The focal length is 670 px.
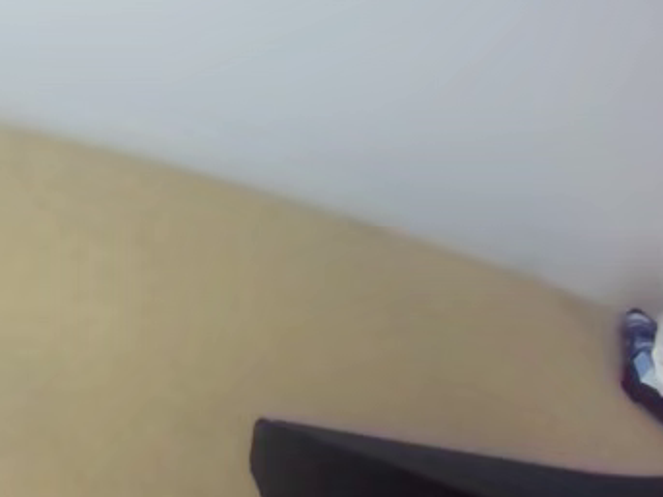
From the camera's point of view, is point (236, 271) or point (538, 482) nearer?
point (538, 482)

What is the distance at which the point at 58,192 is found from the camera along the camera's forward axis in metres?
0.44

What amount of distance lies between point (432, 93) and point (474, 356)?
0.39 m

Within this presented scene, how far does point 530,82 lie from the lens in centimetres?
84.7

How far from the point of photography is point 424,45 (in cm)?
77.7

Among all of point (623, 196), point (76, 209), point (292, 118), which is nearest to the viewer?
point (76, 209)

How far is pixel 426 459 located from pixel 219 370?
0.29 meters

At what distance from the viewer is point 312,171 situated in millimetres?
814

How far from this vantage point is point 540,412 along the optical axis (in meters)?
0.50

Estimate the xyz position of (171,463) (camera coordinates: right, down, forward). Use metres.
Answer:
(-0.067, 0.094, 0.277)

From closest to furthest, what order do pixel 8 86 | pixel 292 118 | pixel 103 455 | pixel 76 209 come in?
pixel 103 455 < pixel 76 209 < pixel 8 86 < pixel 292 118

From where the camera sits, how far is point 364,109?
794mm

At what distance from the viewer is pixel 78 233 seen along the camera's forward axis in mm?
406

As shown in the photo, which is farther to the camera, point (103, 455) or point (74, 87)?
point (74, 87)

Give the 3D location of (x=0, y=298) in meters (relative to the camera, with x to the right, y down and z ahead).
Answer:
(-0.170, 0.026, 0.314)

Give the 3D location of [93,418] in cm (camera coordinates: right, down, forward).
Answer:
(-10.3, 7.7, 27.7)

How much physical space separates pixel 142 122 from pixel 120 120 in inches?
0.96

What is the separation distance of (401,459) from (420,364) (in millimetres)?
396

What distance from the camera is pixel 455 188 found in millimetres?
889

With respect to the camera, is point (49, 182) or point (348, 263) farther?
point (348, 263)

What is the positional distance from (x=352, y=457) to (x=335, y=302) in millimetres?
405

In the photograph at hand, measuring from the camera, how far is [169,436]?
292mm

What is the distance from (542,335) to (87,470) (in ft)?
1.66
